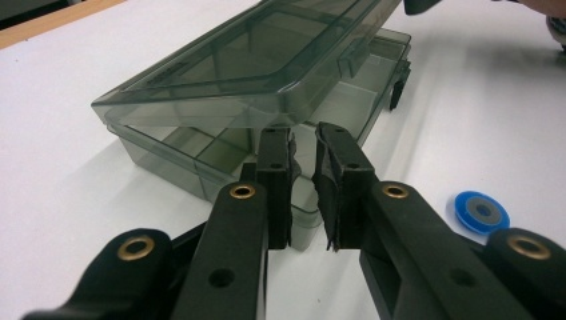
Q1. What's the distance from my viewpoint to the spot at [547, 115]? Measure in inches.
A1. 9

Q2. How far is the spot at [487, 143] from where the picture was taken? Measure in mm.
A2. 215

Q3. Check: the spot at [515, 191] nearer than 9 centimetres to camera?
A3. No.

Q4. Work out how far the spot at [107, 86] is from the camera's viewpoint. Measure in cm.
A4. 25

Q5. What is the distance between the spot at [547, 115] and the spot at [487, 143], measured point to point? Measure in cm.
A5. 8

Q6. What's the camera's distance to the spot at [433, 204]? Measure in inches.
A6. 7

